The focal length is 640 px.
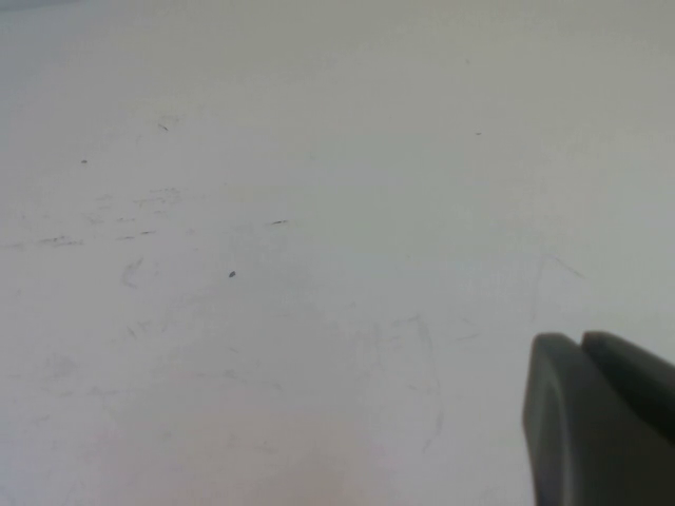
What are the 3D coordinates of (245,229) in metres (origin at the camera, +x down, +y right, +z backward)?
(-0.015, -0.036, -0.256)

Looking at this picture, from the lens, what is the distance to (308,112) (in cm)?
30.5

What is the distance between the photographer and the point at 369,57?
33.2 cm

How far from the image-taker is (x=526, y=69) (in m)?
0.31

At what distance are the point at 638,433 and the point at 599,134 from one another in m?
0.22

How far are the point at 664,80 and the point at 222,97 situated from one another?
208mm

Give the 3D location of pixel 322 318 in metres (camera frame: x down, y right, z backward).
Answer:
(0.018, -0.005, -0.223)

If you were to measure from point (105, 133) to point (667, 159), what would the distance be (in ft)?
0.82

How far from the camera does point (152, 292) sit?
23.9 centimetres

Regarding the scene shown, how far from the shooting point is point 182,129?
30.5cm

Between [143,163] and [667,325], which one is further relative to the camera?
[143,163]

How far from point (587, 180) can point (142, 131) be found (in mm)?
201

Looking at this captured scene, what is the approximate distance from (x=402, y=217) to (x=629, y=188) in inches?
3.48

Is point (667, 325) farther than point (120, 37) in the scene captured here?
No

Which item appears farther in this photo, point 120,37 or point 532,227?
point 120,37

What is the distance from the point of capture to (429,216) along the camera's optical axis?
25.1cm

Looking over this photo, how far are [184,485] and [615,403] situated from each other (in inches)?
5.47

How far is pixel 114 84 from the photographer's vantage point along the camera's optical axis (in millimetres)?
338

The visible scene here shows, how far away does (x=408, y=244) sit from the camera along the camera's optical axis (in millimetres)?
243

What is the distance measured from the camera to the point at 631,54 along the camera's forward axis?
0.31 metres

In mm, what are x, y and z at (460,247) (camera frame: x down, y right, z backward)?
(-7, 47, -239)
